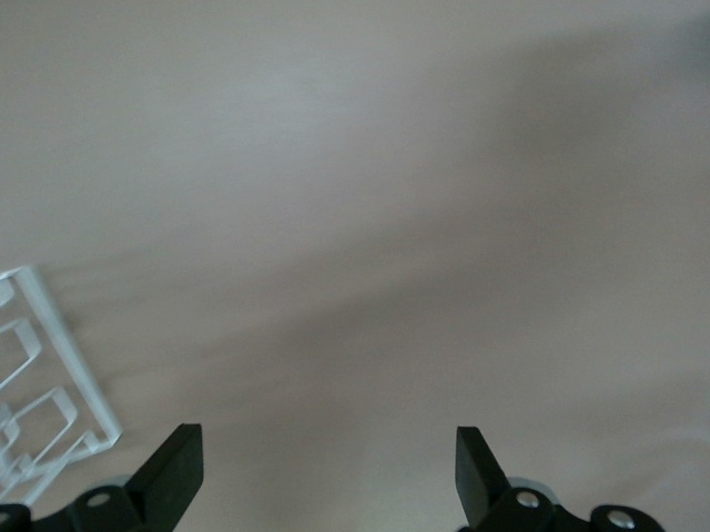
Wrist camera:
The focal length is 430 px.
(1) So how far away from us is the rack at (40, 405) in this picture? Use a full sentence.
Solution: The photo places the rack at (40, 405) at a depth of 19.6 inches.
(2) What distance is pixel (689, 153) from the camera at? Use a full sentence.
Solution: The depth of pixel (689, 153) is 20.2 inches.
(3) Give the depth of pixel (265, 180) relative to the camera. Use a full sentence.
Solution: From the viewpoint of this photo, pixel (265, 180) is 18.4 inches away.
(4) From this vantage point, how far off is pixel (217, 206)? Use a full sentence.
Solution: As far as I can tell, pixel (217, 206) is 18.4 inches from the camera.
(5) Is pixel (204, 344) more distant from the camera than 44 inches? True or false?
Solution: false
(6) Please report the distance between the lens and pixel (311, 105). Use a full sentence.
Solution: Pixel (311, 105) lies at roughly 17.9 inches from the camera.
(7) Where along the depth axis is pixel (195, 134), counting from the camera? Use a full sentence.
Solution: The range from the camera to pixel (195, 134) is 17.6 inches.
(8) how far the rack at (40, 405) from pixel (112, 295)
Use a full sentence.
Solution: A straight line from the rack at (40, 405) to pixel (112, 295) would be 6.4 inches long.
